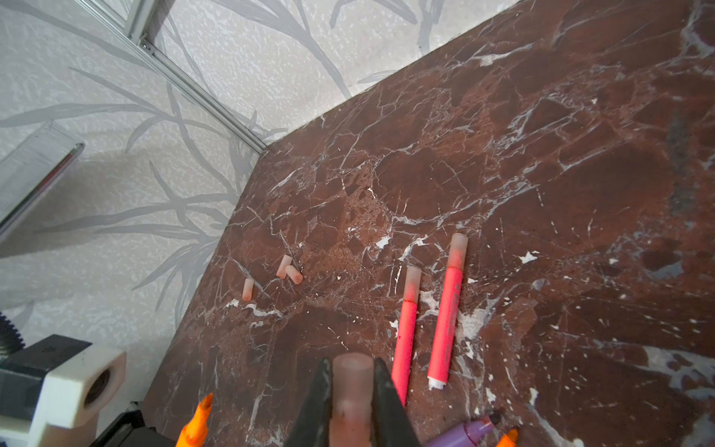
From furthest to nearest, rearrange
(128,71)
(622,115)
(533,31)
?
(128,71), (533,31), (622,115)

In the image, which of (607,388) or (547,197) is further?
(547,197)

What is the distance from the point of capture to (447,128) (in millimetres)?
355

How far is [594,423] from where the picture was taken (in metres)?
0.157

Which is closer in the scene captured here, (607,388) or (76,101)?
(607,388)

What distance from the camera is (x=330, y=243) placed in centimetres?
39.8

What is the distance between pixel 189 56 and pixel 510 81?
2.456 feet

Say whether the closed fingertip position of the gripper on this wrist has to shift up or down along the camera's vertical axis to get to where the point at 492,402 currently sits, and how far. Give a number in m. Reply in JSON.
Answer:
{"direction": "down", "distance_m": 0.076}

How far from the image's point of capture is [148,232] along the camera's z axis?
0.638 m

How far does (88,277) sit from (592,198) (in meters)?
0.856

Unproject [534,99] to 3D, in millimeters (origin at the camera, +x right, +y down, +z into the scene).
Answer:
(215, -136, 290)

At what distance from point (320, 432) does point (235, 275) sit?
21.37 inches

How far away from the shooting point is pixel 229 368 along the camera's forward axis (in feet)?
1.342

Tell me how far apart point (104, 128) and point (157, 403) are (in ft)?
1.929

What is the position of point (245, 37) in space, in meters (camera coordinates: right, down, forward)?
(-0.238, -0.409, 0.582)

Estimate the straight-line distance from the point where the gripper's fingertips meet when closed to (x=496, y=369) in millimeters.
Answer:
168

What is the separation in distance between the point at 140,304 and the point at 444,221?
28.33 inches

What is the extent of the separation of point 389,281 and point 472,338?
104 millimetres

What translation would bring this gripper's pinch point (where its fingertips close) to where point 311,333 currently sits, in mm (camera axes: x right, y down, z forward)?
(-48, 84, 242)

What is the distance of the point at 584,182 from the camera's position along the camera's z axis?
221mm

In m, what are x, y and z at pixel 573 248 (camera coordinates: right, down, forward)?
(0.183, 0.018, 0.204)

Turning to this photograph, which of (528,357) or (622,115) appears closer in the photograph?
(528,357)

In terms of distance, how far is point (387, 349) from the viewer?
262 mm

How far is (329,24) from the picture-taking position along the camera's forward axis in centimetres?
51.6

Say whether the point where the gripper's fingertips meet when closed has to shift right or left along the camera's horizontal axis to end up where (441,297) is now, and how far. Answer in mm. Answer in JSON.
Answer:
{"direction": "right", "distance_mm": 90}

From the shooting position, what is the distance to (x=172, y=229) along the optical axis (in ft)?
2.223

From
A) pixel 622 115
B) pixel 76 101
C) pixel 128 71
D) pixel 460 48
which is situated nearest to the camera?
pixel 622 115
